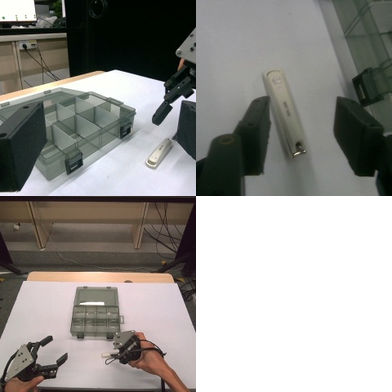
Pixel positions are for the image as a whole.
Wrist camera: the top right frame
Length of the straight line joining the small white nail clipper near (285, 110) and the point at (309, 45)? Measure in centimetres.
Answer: 6.9 centimetres
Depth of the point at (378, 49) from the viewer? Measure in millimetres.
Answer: 132 millimetres
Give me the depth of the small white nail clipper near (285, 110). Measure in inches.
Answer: 5.3 inches
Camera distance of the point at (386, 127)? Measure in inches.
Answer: 5.7 inches
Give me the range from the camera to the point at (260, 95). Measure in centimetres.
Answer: 14.2 centimetres
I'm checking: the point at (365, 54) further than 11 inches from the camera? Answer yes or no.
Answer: no
